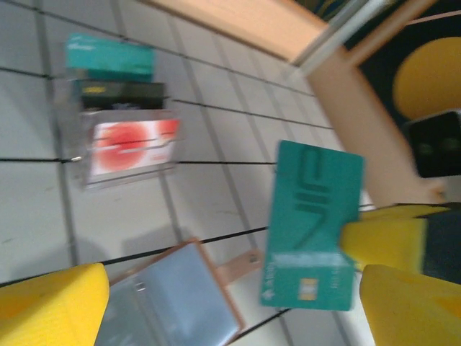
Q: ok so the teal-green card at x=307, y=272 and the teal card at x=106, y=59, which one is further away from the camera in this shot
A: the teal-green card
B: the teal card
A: B
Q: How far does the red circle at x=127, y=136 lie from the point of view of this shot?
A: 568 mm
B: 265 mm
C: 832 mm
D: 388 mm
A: B
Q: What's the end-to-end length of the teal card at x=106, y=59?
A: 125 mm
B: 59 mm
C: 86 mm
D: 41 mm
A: C
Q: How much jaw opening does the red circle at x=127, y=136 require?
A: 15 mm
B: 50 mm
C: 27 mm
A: B
